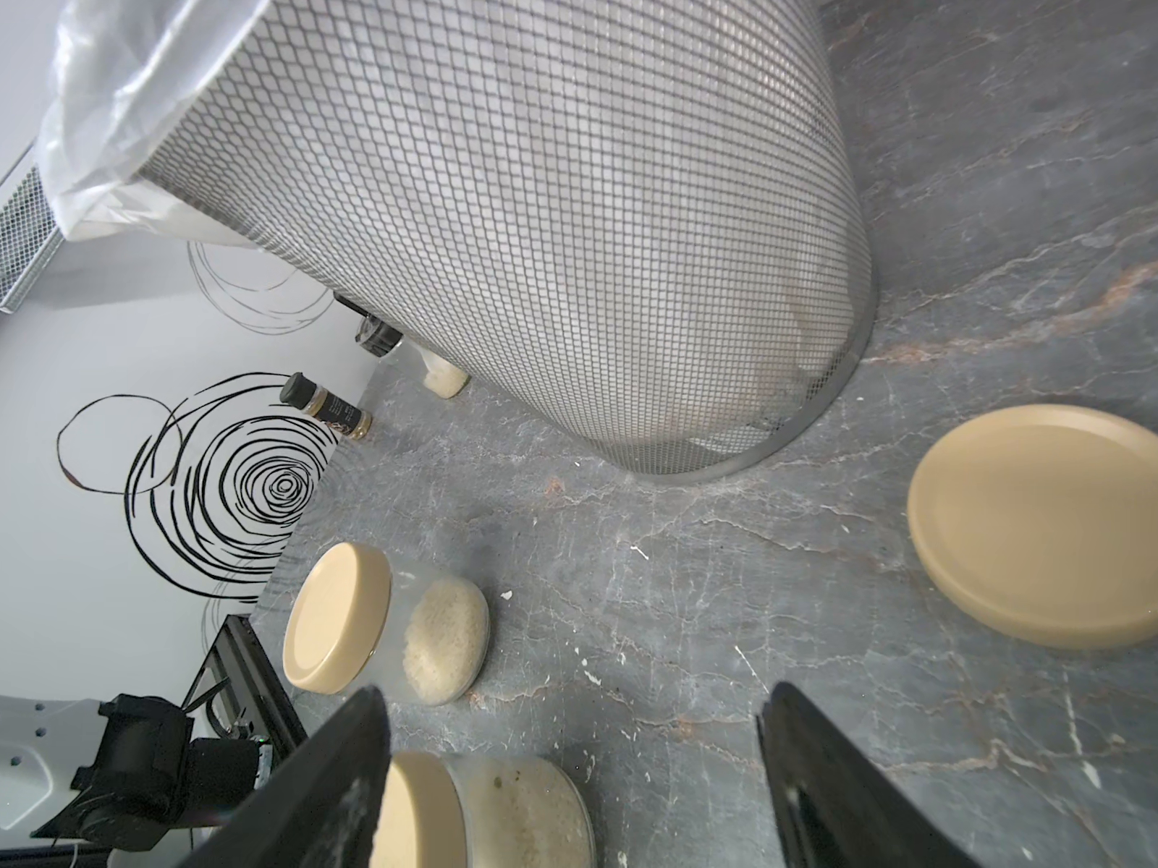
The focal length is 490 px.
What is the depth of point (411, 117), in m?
0.124
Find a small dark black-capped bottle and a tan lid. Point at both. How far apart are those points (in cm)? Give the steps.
Small dark black-capped bottle: pixel (307, 396), depth: about 61.2 cm
Tan lid: pixel (1064, 519), depth: about 17.3 cm
Gap across the image: about 51.7 cm
Depth gap = 61.2 - 17.3 = 43.9 cm
Total distance = sqrt(gap across the image^2 + depth gap^2) = sqrt(51.7^2 + 43.9^2) = 67.8 cm
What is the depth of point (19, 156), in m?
0.535
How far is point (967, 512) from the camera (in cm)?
19.1
